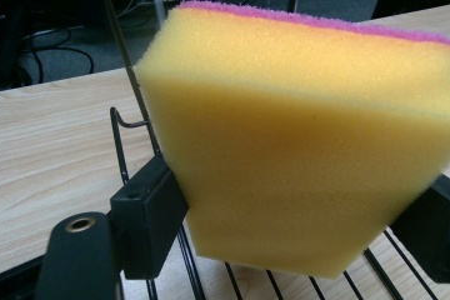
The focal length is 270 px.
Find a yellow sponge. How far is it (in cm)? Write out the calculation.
Position in the image: (304, 136)
Edge pixels: (151, 121), (444, 167)
Span in pixels = √((444 − 151)² + (167 − 121)²) = 297 px
Actual span ≈ 5.8 cm
Depth = focal length × actual span / span in pixels = 270 × 5.8 / 297 = 5.3 cm
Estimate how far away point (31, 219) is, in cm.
17.5
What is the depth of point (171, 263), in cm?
16.5
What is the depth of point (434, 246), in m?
0.070
